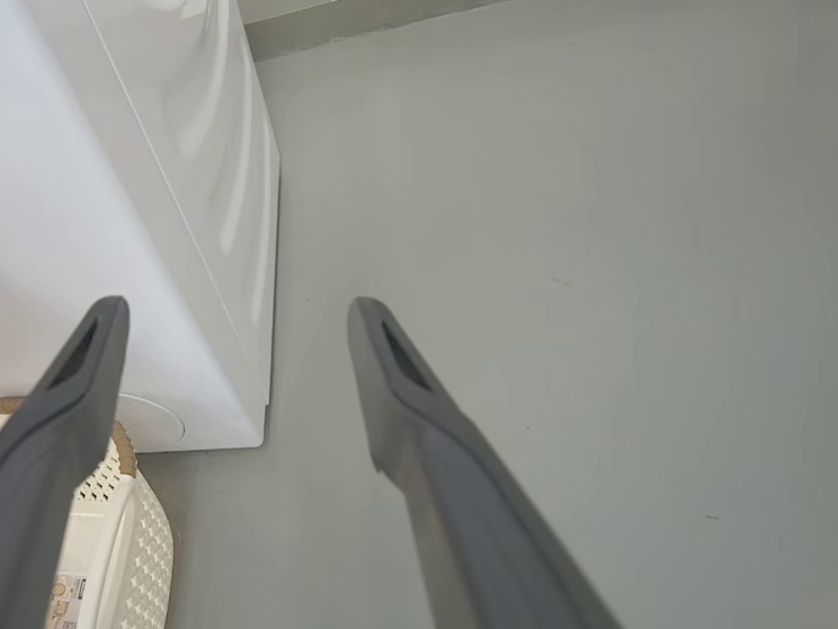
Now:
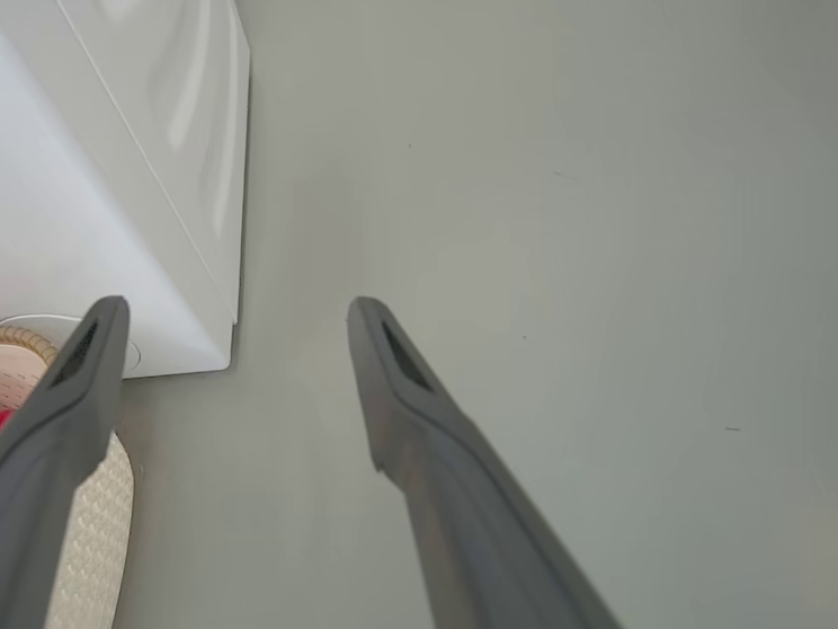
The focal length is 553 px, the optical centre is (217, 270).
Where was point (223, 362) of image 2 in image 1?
[257, 440]
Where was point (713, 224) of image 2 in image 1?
[697, 330]
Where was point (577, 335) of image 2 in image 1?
[576, 426]
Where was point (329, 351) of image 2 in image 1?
[353, 433]
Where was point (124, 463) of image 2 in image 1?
[162, 523]
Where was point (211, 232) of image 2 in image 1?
[250, 322]
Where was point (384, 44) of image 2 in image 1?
[402, 153]
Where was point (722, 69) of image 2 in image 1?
[704, 189]
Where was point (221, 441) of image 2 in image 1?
[254, 513]
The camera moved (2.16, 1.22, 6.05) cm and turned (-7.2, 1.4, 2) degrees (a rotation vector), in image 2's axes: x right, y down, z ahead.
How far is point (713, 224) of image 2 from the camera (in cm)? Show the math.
In image 1: (697, 330)
Lens distortion: too large to triangulate
Depth by eye ≈ 37.6 cm
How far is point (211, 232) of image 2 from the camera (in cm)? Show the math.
In image 1: (250, 322)
Lens distortion: small
Corrected for the turn = (250, 322) rotated by (7.2, -1.4, -2) degrees = (237, 251)
Disparity in x = 237 − 211 = 26 px
Pixels from centre = 237 − 217 = 20 px
Depth = (focal length × move right − pixels from centre × move ahead) ÷ disparity = (553 × 2.16 − 20 × 6.05) ÷ 26 = (1194.48 − 121) ÷ 26 = 1073.48 ÷ 26 = 41.3 cm
